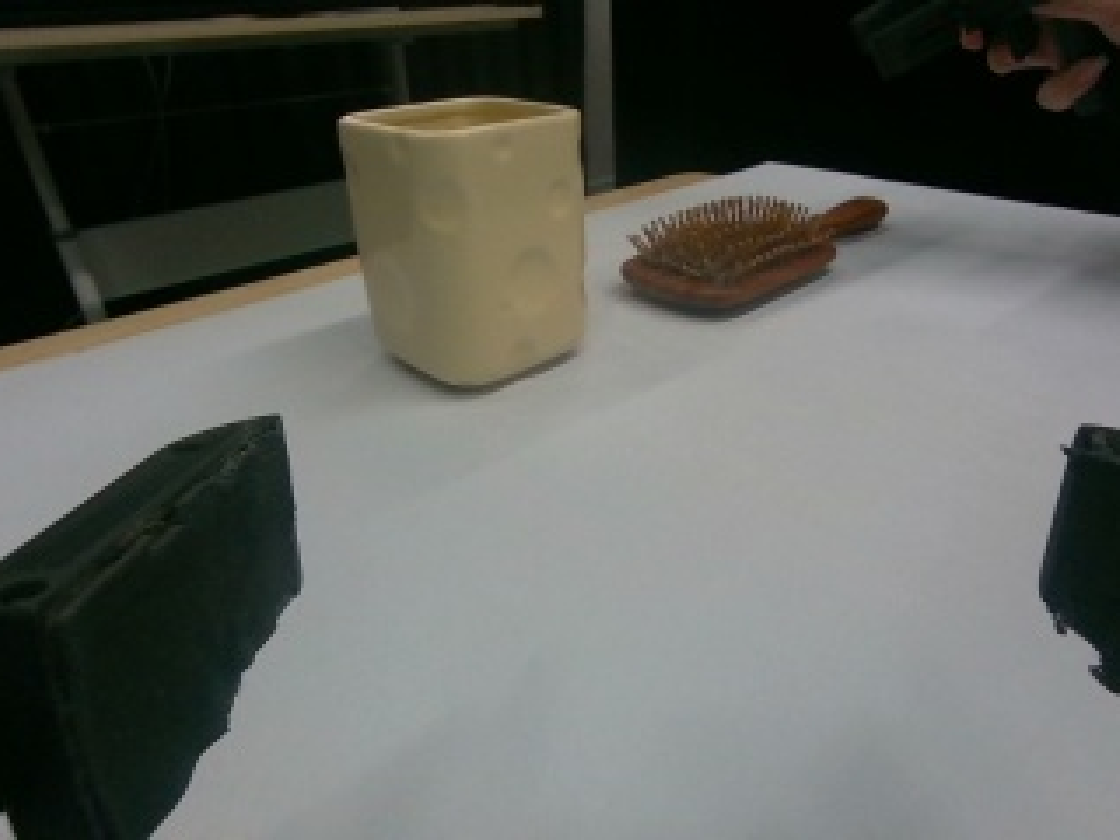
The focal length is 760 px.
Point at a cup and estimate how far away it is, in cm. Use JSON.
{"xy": [470, 239], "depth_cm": 29.9}
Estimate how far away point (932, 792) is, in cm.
16.8
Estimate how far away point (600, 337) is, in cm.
39.0
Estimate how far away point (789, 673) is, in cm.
19.8
